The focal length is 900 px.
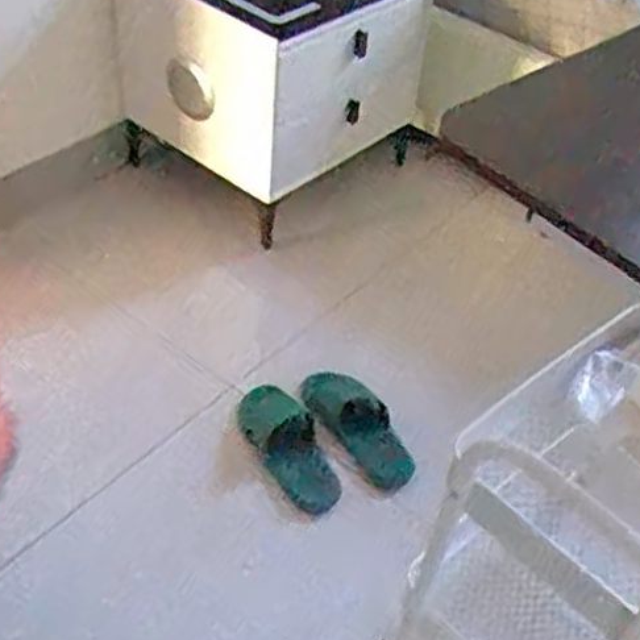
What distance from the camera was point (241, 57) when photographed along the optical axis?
5.048 feet

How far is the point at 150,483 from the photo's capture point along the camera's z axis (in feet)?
4.721

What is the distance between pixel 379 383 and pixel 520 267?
0.367 metres

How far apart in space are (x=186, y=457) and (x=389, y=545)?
1.173 ft

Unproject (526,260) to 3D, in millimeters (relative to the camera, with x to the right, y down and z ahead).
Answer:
(396, -115, 1702)

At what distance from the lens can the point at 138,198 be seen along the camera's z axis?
6.300ft

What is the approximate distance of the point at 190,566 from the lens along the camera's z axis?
1.362m

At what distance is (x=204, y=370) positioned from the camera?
62.33 inches

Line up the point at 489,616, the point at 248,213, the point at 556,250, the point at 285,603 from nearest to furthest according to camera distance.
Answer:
the point at 489,616 → the point at 285,603 → the point at 556,250 → the point at 248,213

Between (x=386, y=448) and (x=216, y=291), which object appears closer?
(x=386, y=448)

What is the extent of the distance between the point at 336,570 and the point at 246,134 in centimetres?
78.9

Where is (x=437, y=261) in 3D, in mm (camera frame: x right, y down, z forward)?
(241, -120, 1823)

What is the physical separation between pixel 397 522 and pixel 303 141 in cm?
71.8

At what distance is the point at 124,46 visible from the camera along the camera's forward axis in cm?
169.1

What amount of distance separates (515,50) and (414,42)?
8.71 inches

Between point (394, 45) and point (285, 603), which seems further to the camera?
point (394, 45)

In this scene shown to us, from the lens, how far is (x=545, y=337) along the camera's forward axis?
1.673 m

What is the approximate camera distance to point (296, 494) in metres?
1.433

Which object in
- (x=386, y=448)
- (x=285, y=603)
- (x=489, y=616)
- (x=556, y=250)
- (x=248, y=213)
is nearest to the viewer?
(x=489, y=616)

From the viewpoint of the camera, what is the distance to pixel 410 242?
1860 mm

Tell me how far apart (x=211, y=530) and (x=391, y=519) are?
0.278 m

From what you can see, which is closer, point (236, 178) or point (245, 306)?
point (236, 178)

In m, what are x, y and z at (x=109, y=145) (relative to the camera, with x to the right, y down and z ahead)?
(-0.436, -0.363, 1.898)
